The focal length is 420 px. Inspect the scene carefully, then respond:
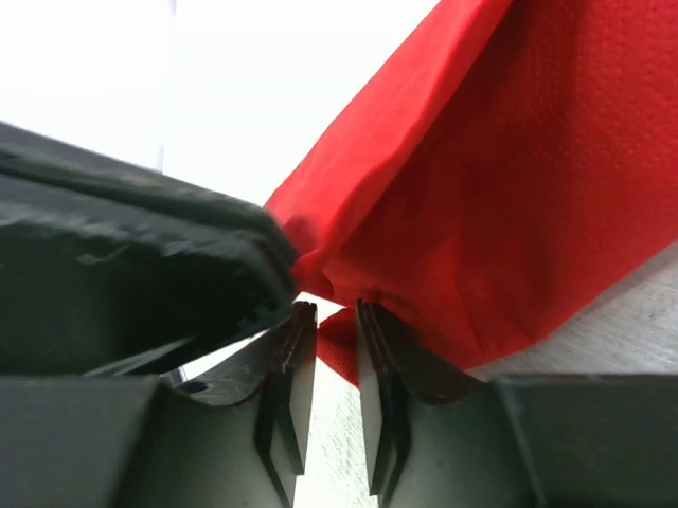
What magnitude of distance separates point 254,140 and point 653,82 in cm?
23.8

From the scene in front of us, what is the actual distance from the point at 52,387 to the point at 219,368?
53 millimetres

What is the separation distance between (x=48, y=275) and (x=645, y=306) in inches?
4.18

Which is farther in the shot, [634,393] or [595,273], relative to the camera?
[595,273]

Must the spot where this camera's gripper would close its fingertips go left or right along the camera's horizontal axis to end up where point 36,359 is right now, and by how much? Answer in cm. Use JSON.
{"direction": "left", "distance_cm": 3.9}

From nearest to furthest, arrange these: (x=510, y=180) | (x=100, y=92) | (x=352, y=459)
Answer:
(x=510, y=180), (x=352, y=459), (x=100, y=92)

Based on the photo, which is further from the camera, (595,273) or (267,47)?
(267,47)

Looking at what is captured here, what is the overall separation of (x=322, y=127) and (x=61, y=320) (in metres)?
0.169

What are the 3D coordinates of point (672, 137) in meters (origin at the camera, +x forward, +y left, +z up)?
(0.079, -0.065, 0.022)

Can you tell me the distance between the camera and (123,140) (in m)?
0.584

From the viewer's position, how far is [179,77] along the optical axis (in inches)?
20.07

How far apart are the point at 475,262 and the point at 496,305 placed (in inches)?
0.49

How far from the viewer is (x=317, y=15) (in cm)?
21.2

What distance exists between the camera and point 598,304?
0.310 ft

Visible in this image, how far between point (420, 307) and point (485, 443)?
79 mm

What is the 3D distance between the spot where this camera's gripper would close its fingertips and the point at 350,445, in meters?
0.071

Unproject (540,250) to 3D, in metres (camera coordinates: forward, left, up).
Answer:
(0.100, -0.049, 0.001)

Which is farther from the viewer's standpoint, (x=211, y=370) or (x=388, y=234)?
(x=388, y=234)

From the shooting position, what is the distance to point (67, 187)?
49 millimetres

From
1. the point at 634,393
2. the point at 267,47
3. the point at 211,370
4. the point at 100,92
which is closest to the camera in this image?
the point at 634,393

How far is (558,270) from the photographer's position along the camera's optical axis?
97mm

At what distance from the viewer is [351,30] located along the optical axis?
0.185 m

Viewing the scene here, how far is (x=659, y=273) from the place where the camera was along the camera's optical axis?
8.4cm

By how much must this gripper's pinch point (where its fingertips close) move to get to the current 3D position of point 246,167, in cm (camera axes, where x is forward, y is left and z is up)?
(14.7, 6.1, 7.9)

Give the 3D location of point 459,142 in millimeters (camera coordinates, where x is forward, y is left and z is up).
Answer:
(109, -32, 29)

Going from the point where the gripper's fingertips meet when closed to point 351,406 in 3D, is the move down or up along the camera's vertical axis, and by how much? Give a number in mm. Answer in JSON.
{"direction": "down", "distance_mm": 47}

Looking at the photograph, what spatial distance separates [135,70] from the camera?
22.11 inches
